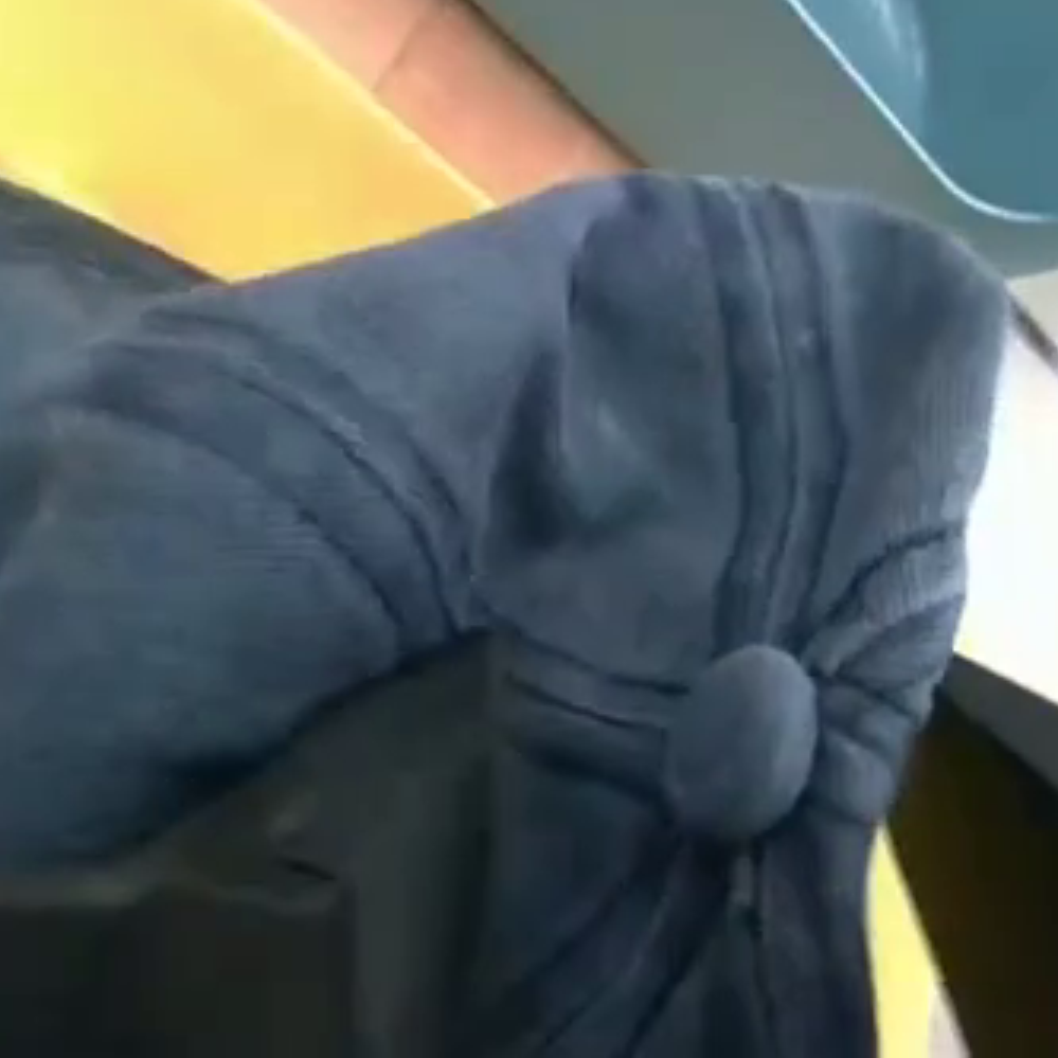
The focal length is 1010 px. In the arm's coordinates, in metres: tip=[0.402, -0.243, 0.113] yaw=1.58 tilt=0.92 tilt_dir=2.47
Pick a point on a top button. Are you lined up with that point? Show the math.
Top button: at (738, 722)
Where the gripper would land if it went straight down: (676, 659)
Offset right in the image ~ -0.014 m, after correcting for the viewing angle (in raw pixels, the point is right of the landing spot)
Offset up in the image ~ -0.009 m
Image right, in the arm's axes = (cos(yaw), sin(yaw)) = (cos(1.58), sin(1.58)) = (-0.009, 1.000)
Image up, in the arm's axes = (-sin(yaw), cos(yaw)) = (-1.000, -0.009)
Move = offset right * image right + offset up * image up = -0.014 * (-0.009, 1.000) + (-0.009) * (-1.000, -0.009) = (0.009, -0.014) m
New position = tip + move = (0.402, -0.243) + (0.009, -0.014) = (0.411, -0.257) m
Distance to move = sqrt(0.009**2 + (-0.014)**2) = 0.017 m
Lined up (within 0.02 m)? 0.017 < 0.02, so yes
